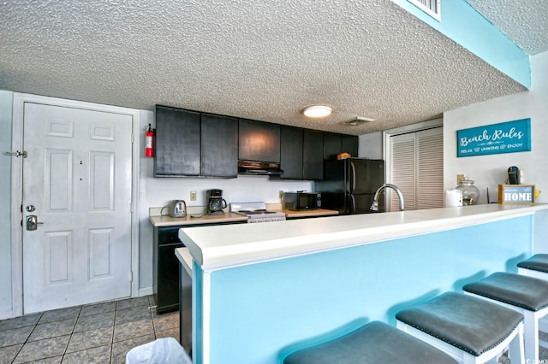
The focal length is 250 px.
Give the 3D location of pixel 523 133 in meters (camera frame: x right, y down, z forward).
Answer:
(2.21, -0.43, 2.22)

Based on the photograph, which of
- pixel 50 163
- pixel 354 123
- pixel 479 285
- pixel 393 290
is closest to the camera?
pixel 393 290

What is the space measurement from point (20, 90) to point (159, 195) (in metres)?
1.56

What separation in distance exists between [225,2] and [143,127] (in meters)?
2.20

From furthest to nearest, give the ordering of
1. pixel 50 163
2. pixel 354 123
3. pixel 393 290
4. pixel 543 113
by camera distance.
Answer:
pixel 354 123 → pixel 50 163 → pixel 543 113 → pixel 393 290

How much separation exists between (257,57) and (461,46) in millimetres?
1277

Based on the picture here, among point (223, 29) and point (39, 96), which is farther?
point (39, 96)

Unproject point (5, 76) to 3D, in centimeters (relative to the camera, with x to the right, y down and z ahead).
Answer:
(-216, -85, 201)

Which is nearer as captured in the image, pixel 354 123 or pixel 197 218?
pixel 197 218

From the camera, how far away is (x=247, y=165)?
331 cm

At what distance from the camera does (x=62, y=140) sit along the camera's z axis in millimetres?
2564

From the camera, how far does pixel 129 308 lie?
2.56 m

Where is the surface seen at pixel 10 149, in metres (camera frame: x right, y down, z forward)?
(-2.49, -0.30, 2.37)

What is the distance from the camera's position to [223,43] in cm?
152

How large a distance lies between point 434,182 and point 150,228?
3619mm

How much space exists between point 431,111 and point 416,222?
2370 mm

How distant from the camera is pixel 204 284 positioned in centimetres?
71

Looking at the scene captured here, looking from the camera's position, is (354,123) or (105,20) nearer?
(105,20)

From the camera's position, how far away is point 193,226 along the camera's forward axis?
2.63 meters

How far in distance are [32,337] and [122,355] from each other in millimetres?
904

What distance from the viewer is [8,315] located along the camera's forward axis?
2328 mm

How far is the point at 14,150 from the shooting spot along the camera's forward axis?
2.37 m

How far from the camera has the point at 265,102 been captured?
2621 mm
